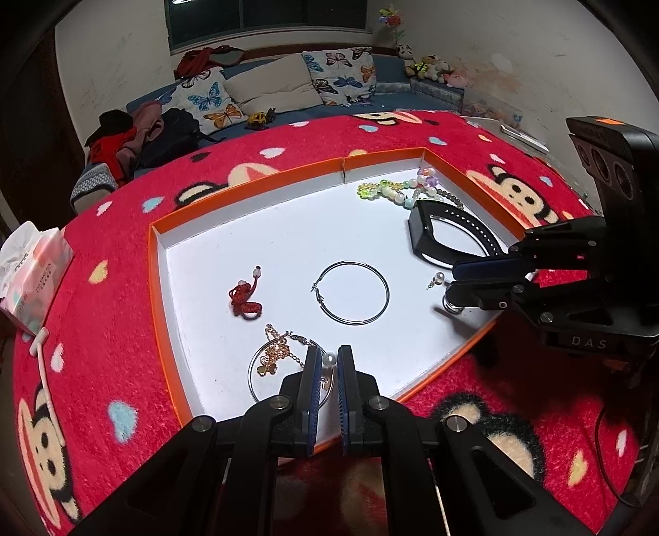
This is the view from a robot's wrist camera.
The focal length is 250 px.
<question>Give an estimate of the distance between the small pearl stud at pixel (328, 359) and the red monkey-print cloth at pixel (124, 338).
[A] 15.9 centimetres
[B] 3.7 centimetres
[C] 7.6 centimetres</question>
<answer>[A] 15.9 centimetres</answer>
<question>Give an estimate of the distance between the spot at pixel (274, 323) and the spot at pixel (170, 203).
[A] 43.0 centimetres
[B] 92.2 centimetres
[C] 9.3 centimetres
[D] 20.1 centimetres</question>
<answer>[D] 20.1 centimetres</answer>
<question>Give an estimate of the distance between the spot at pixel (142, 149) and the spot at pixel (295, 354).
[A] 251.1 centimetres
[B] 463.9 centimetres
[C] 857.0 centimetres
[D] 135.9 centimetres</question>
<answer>[D] 135.9 centimetres</answer>
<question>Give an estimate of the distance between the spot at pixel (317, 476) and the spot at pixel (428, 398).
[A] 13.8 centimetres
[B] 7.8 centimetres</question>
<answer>[B] 7.8 centimetres</answer>
